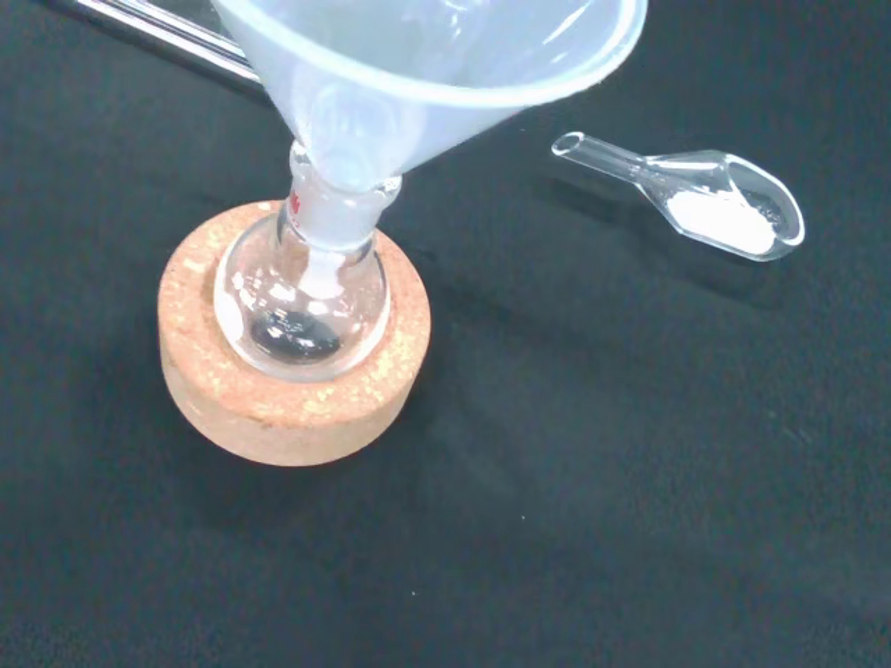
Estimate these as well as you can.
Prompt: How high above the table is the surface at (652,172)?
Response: 0.015m

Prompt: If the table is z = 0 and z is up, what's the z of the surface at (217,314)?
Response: 0.032m

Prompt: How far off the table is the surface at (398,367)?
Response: 0.030m

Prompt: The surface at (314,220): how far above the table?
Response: 0.076m

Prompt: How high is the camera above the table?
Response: 0.243m

